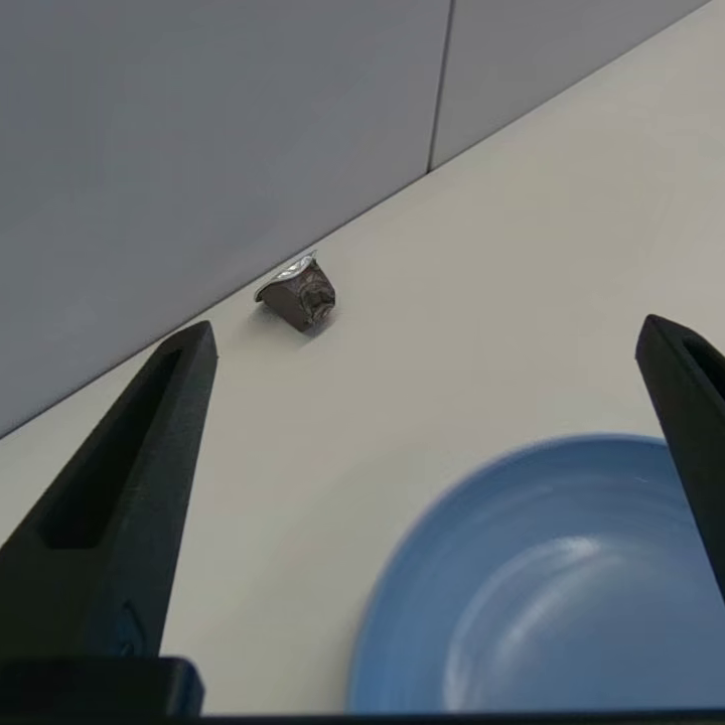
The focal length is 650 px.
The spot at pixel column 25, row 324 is 4.9 cm above the tabletop.
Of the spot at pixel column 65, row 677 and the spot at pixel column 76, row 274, the spot at pixel column 65, row 677 is higher.
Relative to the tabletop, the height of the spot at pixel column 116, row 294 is 4.0 cm.
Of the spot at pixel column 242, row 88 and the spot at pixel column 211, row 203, the spot at pixel column 242, row 88 is higher.
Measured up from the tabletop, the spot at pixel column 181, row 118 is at 10.2 cm.
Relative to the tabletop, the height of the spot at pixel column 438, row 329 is 0.0 cm.
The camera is 25.1 cm above the tabletop.
